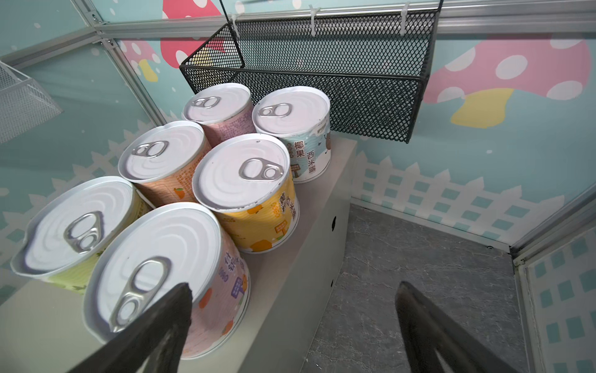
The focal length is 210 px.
How far from the camera would you say the spot at (286,269) is?
=> 165 millimetres
How far from the camera would you say the spot at (460,280) is?
=> 453 millimetres
How far from the camera would you say the spot at (81,203) is?
=> 159 millimetres
How far from the camera would you say the spot at (393,302) is?
=> 442 millimetres
